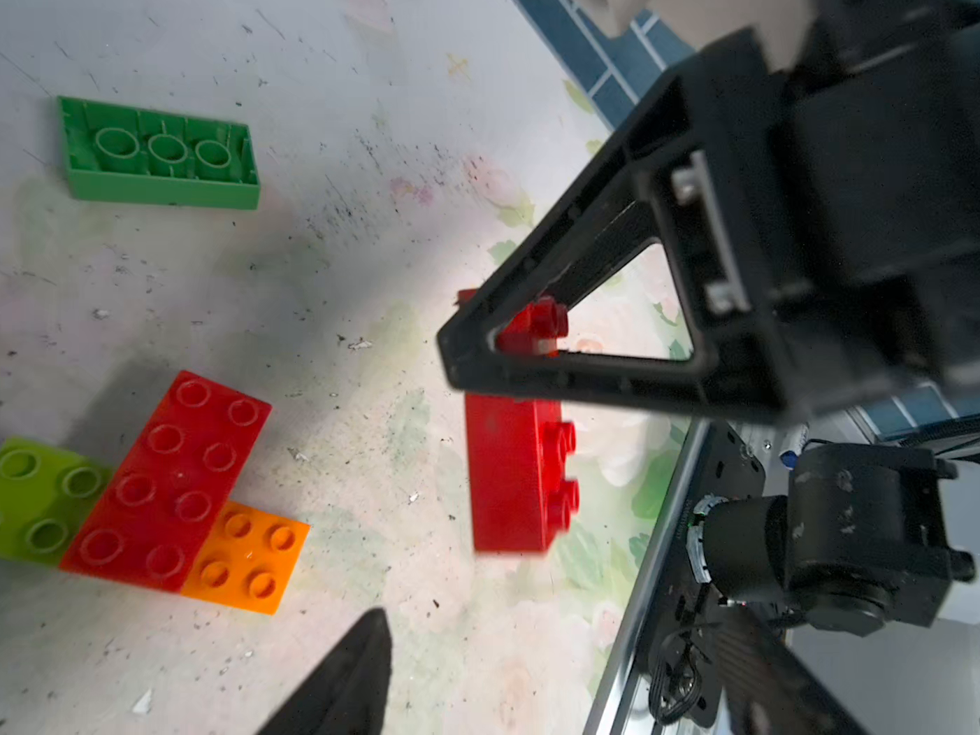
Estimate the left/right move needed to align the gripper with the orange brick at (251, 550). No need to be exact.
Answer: left by 4 in
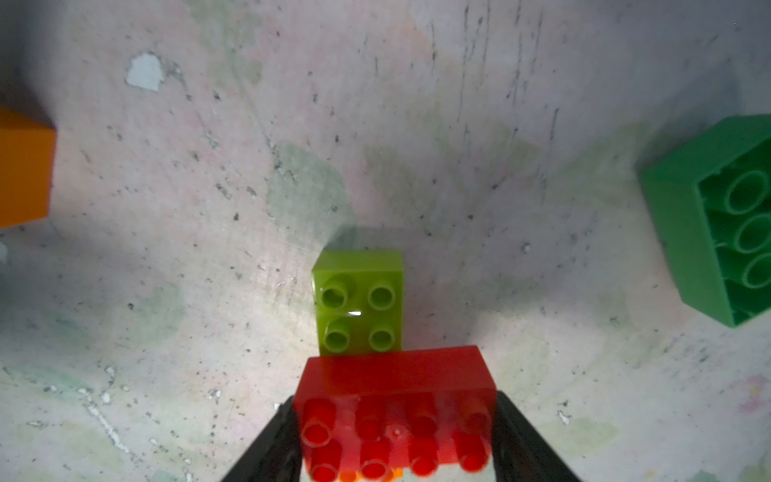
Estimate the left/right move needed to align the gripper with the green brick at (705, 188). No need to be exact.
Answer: right by 4 in
